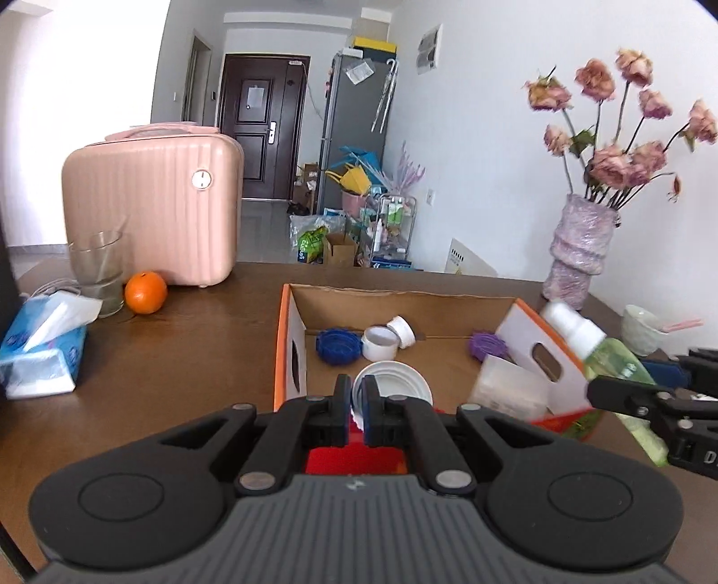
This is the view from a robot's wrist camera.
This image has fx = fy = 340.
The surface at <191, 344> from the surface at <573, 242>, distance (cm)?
A straight line from the surface at <191, 344> to the surface at <573, 242> would be 69.5 cm long.

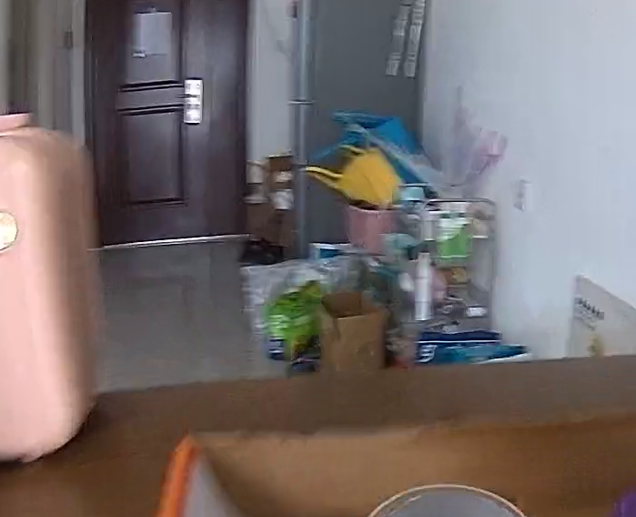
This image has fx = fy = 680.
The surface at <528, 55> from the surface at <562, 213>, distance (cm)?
A straight line from the surface at <528, 55> to the surface at <562, 213> would be 52.9 cm long.

